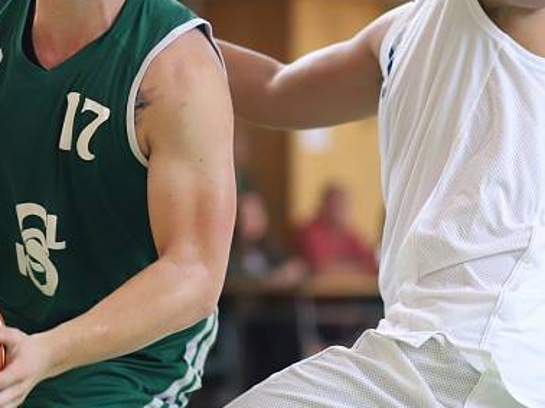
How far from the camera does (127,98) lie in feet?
12.0

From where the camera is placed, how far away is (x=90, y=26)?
378cm

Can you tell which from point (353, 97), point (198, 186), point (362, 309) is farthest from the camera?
point (362, 309)

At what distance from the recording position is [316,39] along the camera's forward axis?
1477 centimetres

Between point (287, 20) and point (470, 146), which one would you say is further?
point (287, 20)

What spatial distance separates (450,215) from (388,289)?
0.27m

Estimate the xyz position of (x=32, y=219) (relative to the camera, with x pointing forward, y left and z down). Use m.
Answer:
(3.77, 0.46, 0.03)

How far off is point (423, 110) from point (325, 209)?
9.90 m

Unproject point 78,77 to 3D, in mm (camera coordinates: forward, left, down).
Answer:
(3721, 365, -239)

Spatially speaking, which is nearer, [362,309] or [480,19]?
[480,19]

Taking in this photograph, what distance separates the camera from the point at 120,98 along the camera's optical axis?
368 centimetres

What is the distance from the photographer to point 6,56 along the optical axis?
3798 millimetres

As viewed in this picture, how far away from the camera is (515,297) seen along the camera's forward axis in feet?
11.9

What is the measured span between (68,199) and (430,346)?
2.40ft

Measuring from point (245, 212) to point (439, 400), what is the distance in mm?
9094

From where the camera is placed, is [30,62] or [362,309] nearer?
[30,62]

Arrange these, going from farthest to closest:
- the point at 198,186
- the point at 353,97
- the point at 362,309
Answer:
the point at 362,309 > the point at 353,97 > the point at 198,186

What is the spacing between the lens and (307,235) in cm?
1346

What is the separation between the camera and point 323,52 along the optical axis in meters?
4.31

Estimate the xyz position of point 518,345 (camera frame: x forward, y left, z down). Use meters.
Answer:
(3.61, -0.44, 0.25)

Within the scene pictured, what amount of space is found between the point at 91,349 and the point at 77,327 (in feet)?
0.16

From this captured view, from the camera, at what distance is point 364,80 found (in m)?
4.25

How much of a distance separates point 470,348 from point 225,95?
0.65 meters
